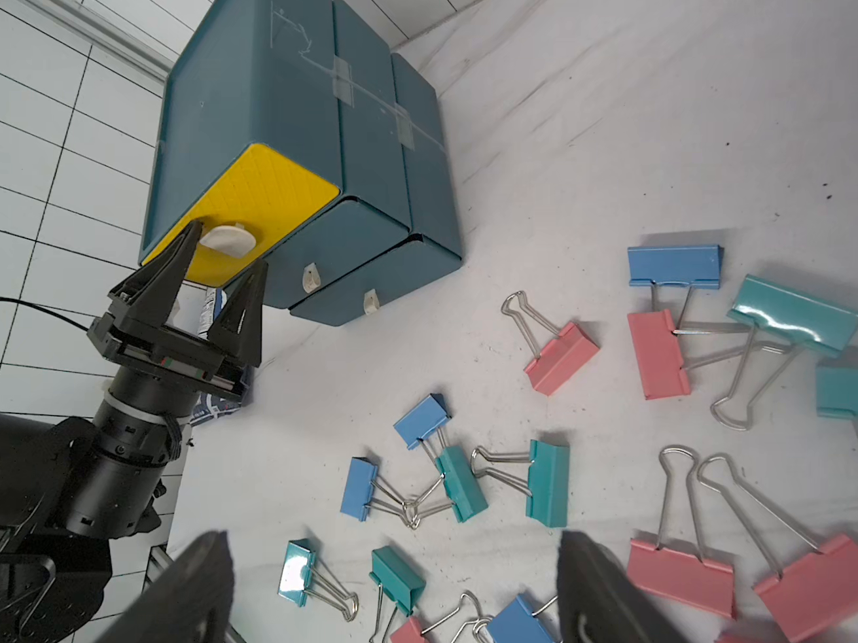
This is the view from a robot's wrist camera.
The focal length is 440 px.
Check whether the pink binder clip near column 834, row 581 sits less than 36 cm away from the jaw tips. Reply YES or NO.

YES.

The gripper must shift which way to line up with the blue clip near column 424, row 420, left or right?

My answer: right.

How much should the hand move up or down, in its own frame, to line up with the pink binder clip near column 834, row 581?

It's 0.114 m down in the gripper's frame.

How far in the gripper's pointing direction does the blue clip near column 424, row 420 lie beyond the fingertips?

0.246 m from the fingertips.

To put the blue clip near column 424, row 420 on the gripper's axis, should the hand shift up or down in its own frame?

It's down.

